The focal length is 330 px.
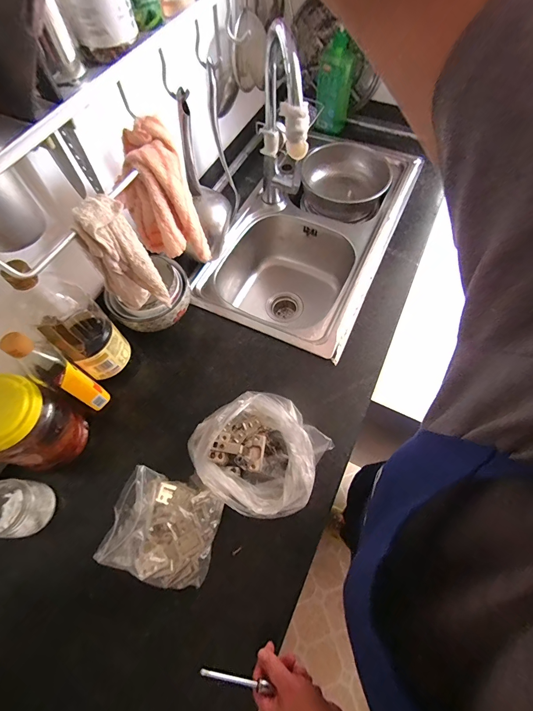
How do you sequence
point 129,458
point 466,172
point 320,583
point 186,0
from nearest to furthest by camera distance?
point 466,172 → point 186,0 → point 129,458 → point 320,583

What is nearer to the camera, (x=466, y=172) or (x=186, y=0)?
(x=466, y=172)

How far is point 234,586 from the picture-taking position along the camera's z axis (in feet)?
1.779

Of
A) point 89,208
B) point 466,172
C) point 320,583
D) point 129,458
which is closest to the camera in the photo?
point 466,172

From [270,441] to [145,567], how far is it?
27.2cm

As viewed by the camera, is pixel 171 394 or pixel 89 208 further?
pixel 171 394

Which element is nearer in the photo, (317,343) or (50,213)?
(50,213)

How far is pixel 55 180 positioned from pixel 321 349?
0.547 metres

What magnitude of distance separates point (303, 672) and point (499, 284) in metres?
0.494

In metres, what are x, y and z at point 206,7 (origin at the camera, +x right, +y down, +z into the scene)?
(-0.128, -0.739, 0.699)

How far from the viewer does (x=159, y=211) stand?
0.504m

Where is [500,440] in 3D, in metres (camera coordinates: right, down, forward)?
(0.132, 0.048, 0.186)

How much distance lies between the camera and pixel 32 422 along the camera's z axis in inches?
19.76

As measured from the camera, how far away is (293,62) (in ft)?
1.656

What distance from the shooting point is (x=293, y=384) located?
66.6cm

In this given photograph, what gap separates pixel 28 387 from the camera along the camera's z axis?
51.2 cm

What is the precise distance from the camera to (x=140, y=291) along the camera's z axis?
0.592 m

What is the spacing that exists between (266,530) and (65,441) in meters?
0.383

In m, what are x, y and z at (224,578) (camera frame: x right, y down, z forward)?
(-0.070, 0.371, 0.547)

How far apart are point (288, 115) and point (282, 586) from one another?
77.1 cm

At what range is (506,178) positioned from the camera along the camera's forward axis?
0.495 ft

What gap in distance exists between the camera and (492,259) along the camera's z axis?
0.563 feet

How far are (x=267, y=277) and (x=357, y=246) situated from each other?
0.310 metres
